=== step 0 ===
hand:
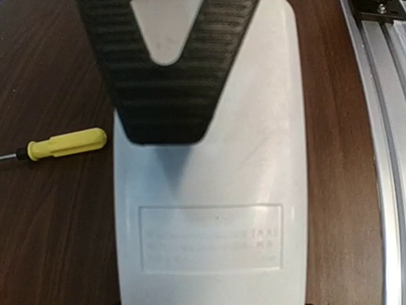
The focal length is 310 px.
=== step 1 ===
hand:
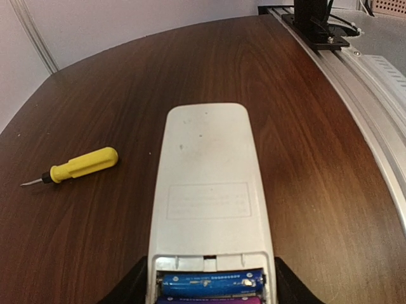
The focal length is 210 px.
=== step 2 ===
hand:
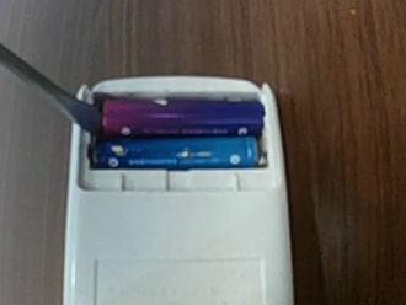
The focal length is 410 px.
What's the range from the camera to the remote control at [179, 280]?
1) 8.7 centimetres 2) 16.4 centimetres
1) 8.7 centimetres
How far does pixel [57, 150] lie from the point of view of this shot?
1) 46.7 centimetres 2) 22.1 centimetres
2) 22.1 centimetres
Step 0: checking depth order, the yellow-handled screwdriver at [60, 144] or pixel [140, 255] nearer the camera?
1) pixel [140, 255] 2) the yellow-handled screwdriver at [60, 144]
1) pixel [140, 255]
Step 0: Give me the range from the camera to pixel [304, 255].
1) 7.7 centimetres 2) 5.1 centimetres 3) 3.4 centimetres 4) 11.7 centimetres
1) 7.7 centimetres
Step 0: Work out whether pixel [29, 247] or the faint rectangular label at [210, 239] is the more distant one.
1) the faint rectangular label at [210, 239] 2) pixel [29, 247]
2) pixel [29, 247]
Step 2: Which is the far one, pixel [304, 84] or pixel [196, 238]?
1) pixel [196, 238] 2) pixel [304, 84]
2) pixel [304, 84]
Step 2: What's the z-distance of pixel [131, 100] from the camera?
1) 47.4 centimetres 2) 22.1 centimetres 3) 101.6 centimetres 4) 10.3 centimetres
4) 10.3 centimetres
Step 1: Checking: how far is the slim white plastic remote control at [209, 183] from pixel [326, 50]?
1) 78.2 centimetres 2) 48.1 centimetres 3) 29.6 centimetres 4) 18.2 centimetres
3) 29.6 centimetres
